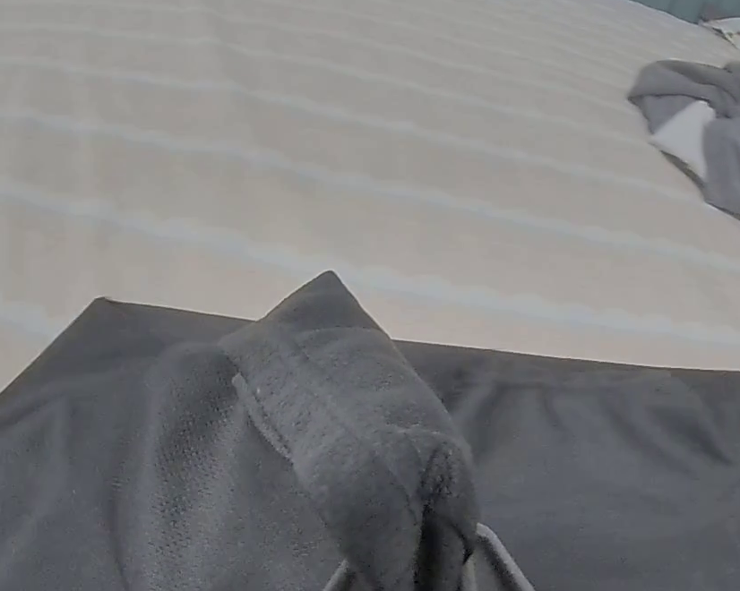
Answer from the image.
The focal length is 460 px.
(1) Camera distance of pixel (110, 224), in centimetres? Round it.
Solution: 25cm
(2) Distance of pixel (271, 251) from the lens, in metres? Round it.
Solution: 0.25m
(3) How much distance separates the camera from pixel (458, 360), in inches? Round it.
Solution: 8in
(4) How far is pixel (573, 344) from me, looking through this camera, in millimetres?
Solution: 236mm
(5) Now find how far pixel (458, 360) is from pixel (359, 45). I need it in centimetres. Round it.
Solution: 37cm
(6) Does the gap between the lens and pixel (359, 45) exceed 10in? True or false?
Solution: true
